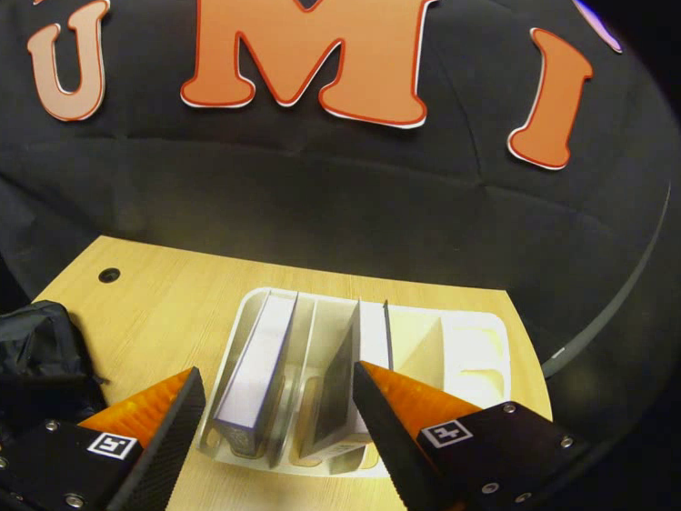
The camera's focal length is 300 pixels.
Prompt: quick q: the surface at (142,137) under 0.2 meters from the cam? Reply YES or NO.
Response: NO

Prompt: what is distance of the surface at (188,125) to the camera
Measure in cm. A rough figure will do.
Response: It's roughly 40 centimeters from the lens.

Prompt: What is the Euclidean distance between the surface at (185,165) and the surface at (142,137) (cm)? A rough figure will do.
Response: ~11 centimeters

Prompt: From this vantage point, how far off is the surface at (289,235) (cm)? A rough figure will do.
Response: Roughly 58 centimeters.

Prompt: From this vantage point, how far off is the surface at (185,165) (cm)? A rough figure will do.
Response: The surface at (185,165) sits about 47 centimeters away.

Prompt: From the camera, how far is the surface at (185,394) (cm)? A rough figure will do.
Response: That's 11 centimeters.

